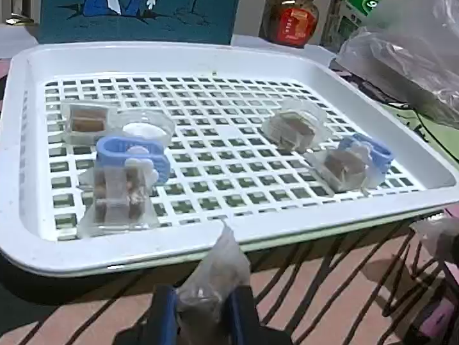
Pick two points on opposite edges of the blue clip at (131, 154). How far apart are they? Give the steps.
True span ≈ 4.3 cm
Edges: (97, 143), (170, 167)
Span in pixels = sqrt((170 - 97)^2 + (167 - 143)^2) = 77 px
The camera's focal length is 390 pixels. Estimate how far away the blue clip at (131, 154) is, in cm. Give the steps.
Distance from the camera = focal length * true span / span in pixels = 390 * 4.3 / 77 = 21.8 cm
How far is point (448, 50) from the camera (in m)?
0.42
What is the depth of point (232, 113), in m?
0.32
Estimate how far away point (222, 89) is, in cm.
35.2
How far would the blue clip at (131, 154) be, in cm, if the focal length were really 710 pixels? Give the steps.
Distance from the camera = focal length * true span / span in pixels = 710 * 4.3 / 77 = 39.6 cm
